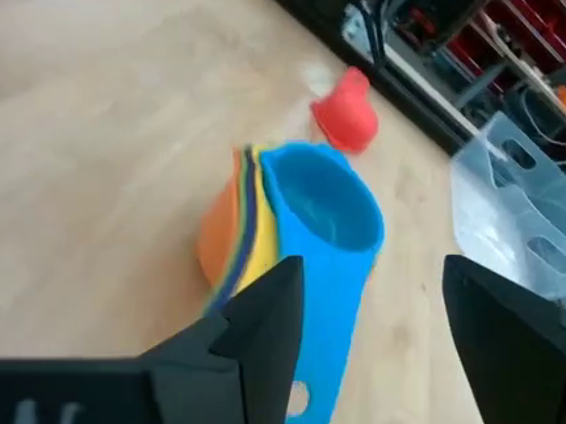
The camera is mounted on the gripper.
Sweeping upward from the bottom border of the picture, would the red cup be reached after the blue handle?
=> Yes
Moving straight at a fixed speed, which of the blue handle or the red cup would take the camera fewer seconds to touch?
=> The blue handle
